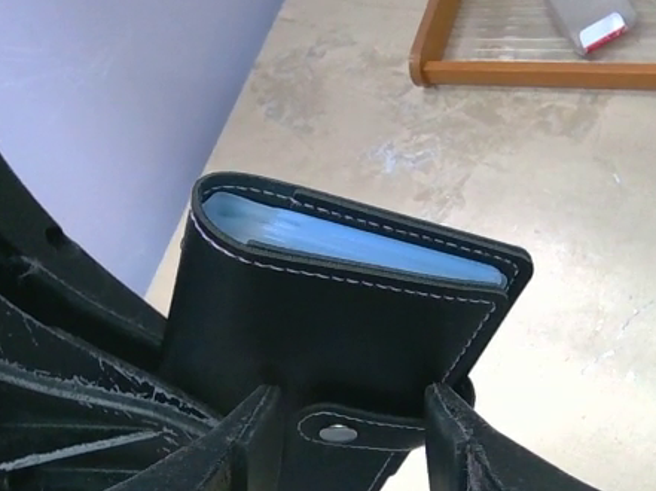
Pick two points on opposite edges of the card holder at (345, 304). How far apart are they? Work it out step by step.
Actual span: about 7.5 cm
Opposite edges: (170, 310), (467, 393)
Span in pixels = sqrt((467 - 170)^2 + (393 - 310)^2) = 308 px
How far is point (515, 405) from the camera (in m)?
0.440
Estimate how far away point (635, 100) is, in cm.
46.3
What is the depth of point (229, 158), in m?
0.639
